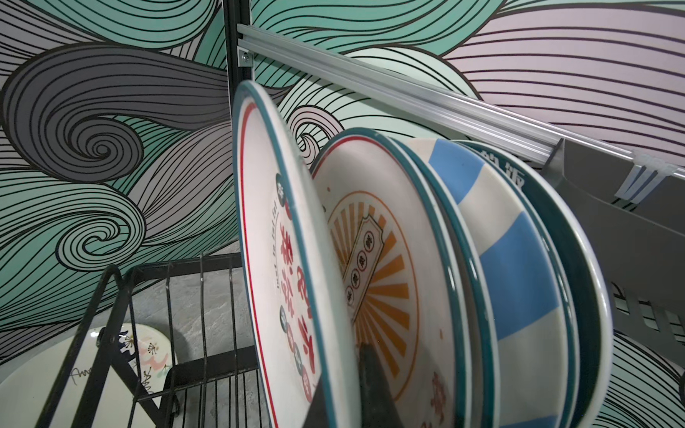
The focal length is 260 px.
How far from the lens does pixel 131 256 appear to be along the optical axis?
48.7 centimetres

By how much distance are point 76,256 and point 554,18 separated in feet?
2.221

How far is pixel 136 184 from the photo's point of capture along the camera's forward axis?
1.444ft

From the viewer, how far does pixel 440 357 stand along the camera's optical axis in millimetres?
96

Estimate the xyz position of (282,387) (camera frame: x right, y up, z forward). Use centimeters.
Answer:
(-4.0, -10.8, 17.6)

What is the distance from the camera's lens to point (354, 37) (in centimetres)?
33.8

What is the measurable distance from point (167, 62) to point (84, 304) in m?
0.409

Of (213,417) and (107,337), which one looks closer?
(213,417)

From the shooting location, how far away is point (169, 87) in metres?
0.414

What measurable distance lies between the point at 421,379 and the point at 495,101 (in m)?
0.285

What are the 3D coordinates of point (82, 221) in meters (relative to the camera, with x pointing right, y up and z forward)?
(-0.395, -0.011, 0.408)

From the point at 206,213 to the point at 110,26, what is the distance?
0.323 meters

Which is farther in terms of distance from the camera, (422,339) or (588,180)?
(588,180)

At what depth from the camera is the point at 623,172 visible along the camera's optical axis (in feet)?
0.659

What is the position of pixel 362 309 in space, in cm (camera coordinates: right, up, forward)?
(1.2, -5.1, 14.9)

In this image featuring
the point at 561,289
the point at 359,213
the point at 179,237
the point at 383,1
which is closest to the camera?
the point at 561,289

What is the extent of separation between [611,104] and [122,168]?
61.3 cm

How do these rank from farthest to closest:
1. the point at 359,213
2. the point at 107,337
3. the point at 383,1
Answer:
the point at 383,1 → the point at 107,337 → the point at 359,213

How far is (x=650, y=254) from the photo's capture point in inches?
4.86

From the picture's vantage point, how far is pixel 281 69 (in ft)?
1.419

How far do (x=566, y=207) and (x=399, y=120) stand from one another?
0.250 metres

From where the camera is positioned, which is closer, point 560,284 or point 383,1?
point 560,284

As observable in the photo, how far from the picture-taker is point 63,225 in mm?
392
